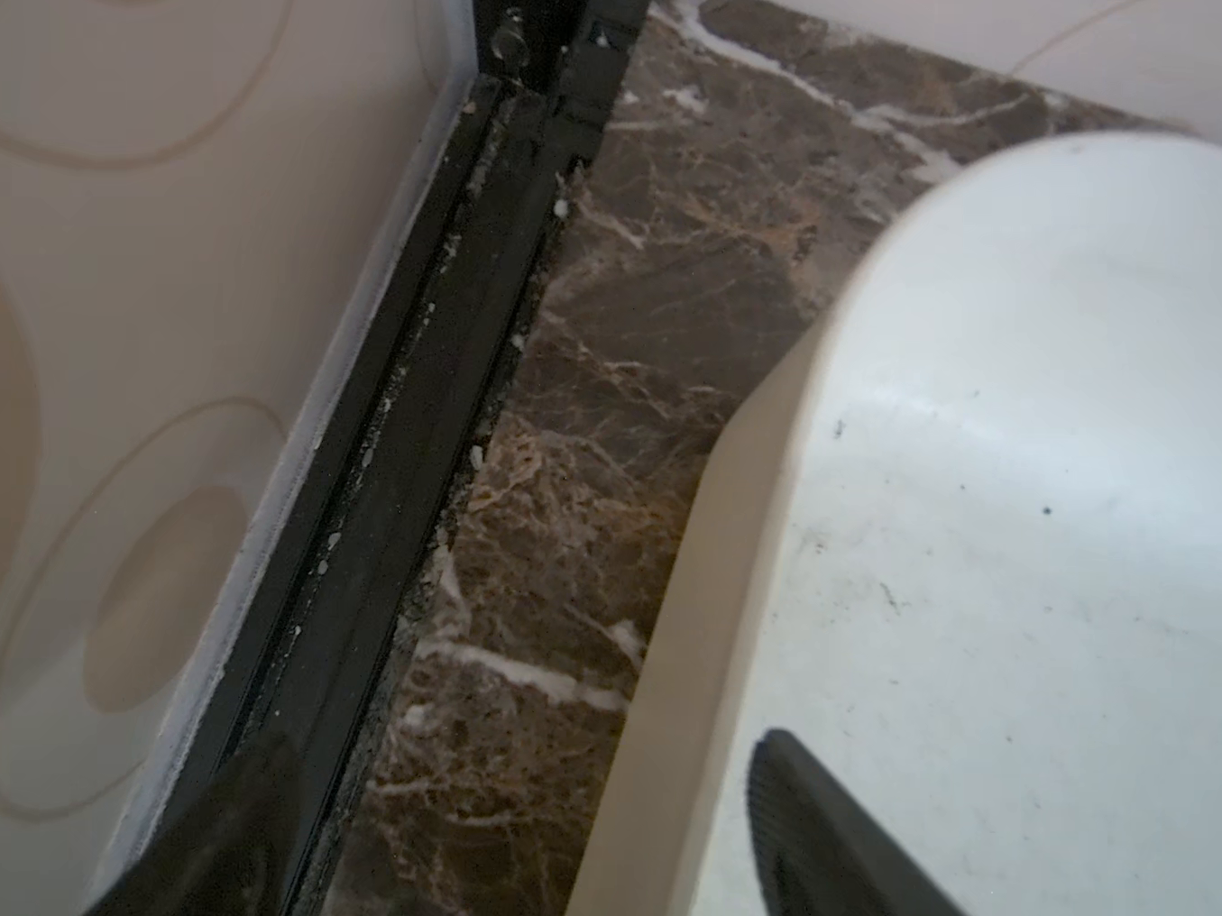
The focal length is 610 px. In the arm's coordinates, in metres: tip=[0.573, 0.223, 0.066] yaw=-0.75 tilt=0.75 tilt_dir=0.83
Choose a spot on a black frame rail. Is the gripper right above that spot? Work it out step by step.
Black frame rail: pixel (405, 459)
Spot straight below the gripper: (518, 717)
Gap right in the image ~ -0.037 m
Gap up in the image ~ 0.066 m
Image right, in the arm's axes = (cos(yaw), sin(yaw)) = (cos(-0.75), sin(-0.75)) = (0.732, -0.682)
Image up, in the arm's axes = (-sin(yaw), cos(yaw)) = (0.682, 0.732)
Move = gap right * image right + gap up * image up = -0.037 * (0.732, -0.682) + 0.066 * (0.682, 0.732) = (0.018, 0.074) m
Target = tip + move = (0.573, 0.223) + (0.018, 0.074) = (0.591, 0.297) m
Distance to move = sqrt(0.018**2 + 0.074**2) = 0.076 m
Lined up (within 0.02 m)? 0.076 >= 0.02, so no
